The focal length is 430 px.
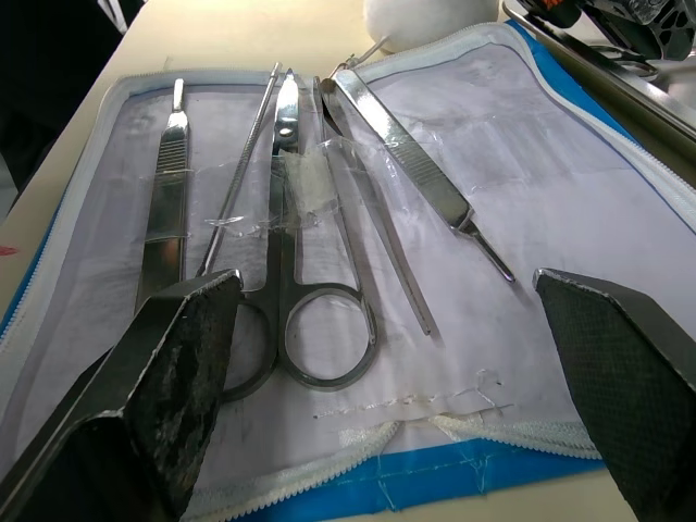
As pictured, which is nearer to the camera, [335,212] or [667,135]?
[335,212]

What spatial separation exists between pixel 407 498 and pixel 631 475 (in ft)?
0.119

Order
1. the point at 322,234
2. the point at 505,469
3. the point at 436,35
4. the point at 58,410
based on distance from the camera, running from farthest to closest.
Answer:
the point at 436,35 > the point at 322,234 > the point at 505,469 > the point at 58,410

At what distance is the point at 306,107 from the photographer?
0.506ft

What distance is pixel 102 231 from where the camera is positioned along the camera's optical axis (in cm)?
11.3

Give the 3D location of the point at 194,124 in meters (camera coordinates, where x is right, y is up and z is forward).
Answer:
(-0.054, 0.047, 0.151)

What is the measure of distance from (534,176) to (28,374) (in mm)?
134

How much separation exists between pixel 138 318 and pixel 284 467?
3.8 cm

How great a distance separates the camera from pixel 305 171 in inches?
5.10

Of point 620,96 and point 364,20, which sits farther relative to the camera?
point 364,20

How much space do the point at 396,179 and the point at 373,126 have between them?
0.091 ft

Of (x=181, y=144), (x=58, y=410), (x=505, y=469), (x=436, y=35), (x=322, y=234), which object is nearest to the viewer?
(x=58, y=410)

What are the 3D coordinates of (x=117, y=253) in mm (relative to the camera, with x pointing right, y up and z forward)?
(-59, 1, 108)

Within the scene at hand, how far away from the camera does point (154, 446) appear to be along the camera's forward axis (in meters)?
0.059

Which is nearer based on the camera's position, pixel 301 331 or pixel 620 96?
pixel 301 331

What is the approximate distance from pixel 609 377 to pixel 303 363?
0.189ft

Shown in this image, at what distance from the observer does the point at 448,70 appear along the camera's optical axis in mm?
173

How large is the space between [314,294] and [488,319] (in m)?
0.041

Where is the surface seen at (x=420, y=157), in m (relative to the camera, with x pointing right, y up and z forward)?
(0.022, 0.030, 0.127)

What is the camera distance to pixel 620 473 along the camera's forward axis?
68 millimetres

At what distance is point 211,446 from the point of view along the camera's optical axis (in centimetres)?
8.1

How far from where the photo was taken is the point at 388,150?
134 millimetres

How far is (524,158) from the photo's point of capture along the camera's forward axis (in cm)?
13.1
